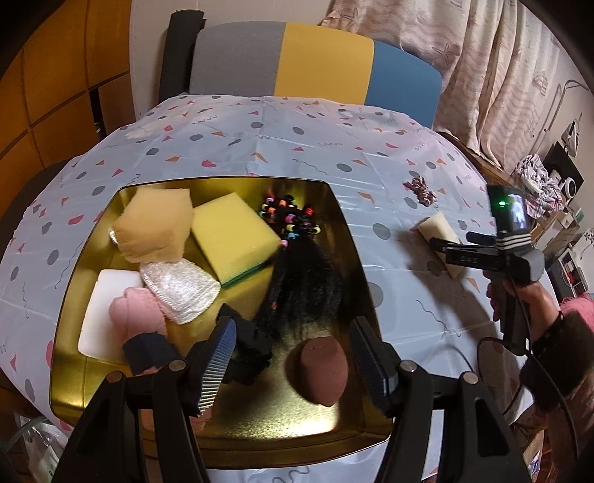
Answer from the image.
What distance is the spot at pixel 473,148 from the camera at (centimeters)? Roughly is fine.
about 79 centimeters
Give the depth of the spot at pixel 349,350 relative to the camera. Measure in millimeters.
about 196 millimeters
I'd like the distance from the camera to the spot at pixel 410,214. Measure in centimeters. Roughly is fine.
about 36 centimeters
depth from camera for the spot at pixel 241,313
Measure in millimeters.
about 207 millimeters
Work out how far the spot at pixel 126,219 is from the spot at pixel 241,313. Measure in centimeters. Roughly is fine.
about 14 centimeters
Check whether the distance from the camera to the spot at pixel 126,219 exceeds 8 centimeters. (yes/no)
yes
